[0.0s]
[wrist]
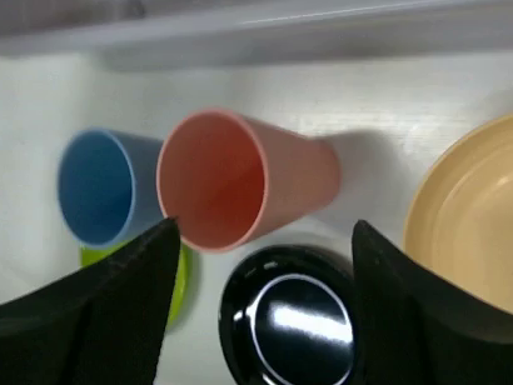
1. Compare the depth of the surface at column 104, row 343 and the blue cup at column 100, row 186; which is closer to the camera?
the surface at column 104, row 343
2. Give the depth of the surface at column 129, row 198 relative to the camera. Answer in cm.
roughly 41.8 cm
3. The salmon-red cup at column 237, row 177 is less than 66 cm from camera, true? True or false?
true
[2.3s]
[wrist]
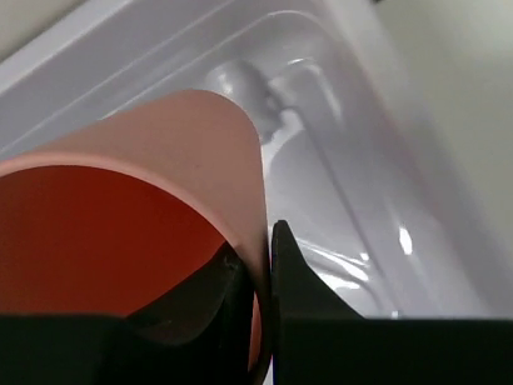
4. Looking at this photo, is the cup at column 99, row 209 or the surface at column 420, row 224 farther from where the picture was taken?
the surface at column 420, row 224
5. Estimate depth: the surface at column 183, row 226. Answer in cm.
roughly 20.3 cm
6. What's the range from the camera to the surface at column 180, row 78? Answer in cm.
roughly 30.8 cm
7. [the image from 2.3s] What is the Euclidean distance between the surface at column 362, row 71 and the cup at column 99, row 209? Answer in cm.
roughly 11.3 cm
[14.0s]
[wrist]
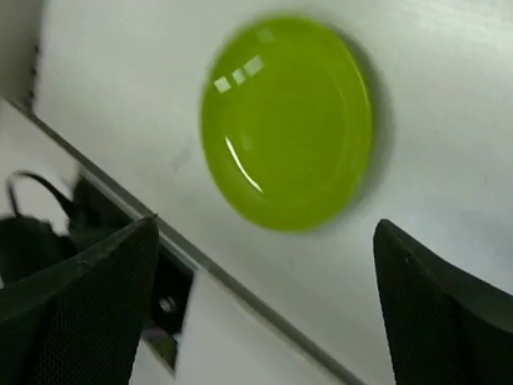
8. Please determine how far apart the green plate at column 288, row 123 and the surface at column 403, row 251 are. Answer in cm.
roughly 24.0 cm
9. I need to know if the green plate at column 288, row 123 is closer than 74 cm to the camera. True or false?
true
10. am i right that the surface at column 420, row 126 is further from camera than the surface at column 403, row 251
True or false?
true
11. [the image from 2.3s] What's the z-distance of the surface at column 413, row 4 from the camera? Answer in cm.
roughly 28.3 cm
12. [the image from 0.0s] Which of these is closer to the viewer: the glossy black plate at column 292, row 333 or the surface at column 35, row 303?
the surface at column 35, row 303
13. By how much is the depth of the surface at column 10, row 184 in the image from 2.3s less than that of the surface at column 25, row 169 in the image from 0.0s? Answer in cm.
49.2 cm
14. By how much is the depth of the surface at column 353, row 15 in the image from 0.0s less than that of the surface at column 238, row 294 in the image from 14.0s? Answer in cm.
15.4 cm
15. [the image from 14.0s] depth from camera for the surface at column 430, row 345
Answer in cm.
roughly 9.0 cm
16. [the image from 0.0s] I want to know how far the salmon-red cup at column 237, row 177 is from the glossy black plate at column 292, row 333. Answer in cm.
roughly 14.4 cm
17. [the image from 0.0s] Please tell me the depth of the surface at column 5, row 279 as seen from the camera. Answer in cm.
roughly 66.1 cm
